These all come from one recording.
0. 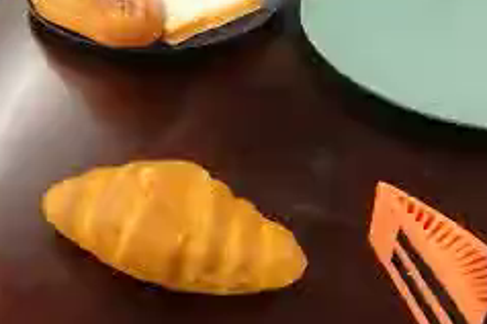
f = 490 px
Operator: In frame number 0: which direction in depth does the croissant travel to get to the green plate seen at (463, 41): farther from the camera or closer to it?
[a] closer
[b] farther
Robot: b
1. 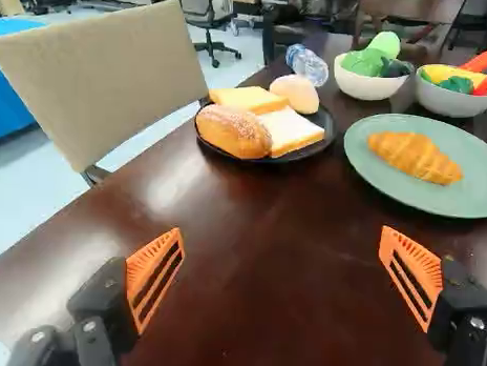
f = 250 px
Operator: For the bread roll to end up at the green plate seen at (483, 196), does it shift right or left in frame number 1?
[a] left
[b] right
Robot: b
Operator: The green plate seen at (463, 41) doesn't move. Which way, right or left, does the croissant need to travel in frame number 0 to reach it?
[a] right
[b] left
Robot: a
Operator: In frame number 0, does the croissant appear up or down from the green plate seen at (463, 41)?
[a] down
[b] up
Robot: a
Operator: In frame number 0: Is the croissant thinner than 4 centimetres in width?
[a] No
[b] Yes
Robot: a
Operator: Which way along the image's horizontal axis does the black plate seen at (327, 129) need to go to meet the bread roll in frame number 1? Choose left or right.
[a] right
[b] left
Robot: b
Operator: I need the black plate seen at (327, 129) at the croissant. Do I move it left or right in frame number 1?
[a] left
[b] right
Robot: b
